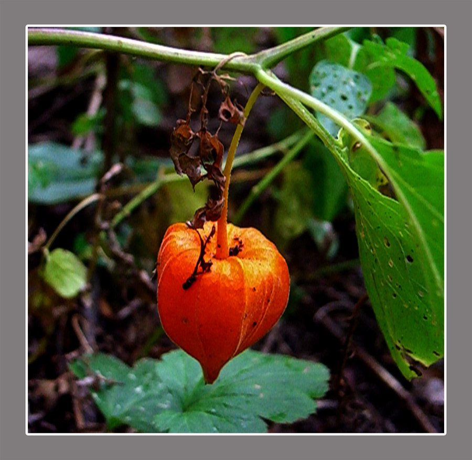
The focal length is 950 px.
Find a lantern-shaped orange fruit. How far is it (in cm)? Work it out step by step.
Location: (218, 293)
Opposite edges: (206, 382), (231, 225)
Apparent size = √((231 - 206)² + (382 - 225)²) = 159 px
Actual size ≈ 5.0 cm
Distance = focal length × actual size / apparent size = 950 × 5.0 / 159 = 29.9 cm
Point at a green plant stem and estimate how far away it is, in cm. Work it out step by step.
Location: (180, 53)
Opposite edges: (28, 43), (340, 32)
Apparent size = √((340 - 28)² + (43 - 32)²) = 312 px
Actual size ≈ 10.2 cm
Distance = focal length × actual size / apparent size = 950 × 10.2 / 312 = 31.1 cm
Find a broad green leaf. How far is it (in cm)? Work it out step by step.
Location: (398, 244)
Opposite edges: (364, 122), (425, 363)
Apparent size = √((425 - 364)² + (363 - 122)²) = 249 px
Actual size ≈ 7.9 cm
Distance = focal length × actual size / apparent size = 950 × 7.9 / 249 = 30.1 cm
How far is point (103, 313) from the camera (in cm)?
52.4
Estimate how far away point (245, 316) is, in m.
0.295
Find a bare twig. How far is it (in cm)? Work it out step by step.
Location: (378, 372)
Opposite edges: (319, 311), (436, 431)
Apparent size = √((436 - 319)² + (431 - 311)²) = 168 px
Actual size ≈ 8.8 cm
Distance = focal length × actual size / apparent size = 950 × 8.8 / 168 = 49.8 cm
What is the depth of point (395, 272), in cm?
31.0
